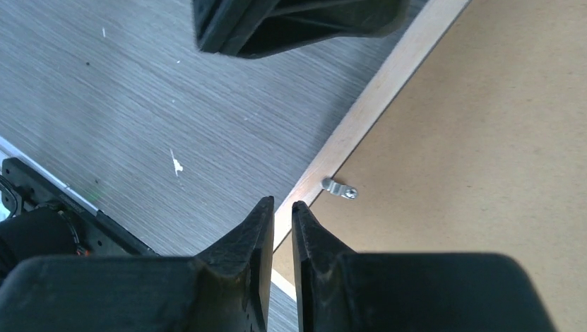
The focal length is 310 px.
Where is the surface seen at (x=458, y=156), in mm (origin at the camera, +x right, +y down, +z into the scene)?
(87, -5, 161)

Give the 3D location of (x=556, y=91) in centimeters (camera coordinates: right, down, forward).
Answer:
(12.1, -3.4, 14.1)

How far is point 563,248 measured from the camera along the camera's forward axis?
0.508 feet

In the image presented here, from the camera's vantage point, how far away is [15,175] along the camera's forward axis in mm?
324

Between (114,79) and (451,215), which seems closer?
(451,215)

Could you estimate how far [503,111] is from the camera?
0.150 meters

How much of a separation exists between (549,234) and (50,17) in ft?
1.277

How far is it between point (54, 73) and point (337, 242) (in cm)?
31.5

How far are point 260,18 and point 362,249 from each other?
0.506 ft

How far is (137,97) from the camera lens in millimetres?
248

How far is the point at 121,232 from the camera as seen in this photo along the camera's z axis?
299mm

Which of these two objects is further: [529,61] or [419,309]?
[529,61]

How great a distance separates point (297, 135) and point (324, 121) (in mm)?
21

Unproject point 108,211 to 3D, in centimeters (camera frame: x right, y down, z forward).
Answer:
(-18.6, 4.6, 30.1)

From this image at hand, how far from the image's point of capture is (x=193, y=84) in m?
0.226

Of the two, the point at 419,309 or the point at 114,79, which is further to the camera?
the point at 114,79

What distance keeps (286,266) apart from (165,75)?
0.556ft

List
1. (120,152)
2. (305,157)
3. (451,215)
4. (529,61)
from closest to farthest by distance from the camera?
(529,61) → (451,215) → (305,157) → (120,152)

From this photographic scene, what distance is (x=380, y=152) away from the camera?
0.175 m

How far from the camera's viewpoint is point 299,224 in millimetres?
108

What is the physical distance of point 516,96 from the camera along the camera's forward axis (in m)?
0.147

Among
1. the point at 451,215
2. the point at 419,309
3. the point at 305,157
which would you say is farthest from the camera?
the point at 305,157

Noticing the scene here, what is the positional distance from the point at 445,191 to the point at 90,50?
0.289 metres
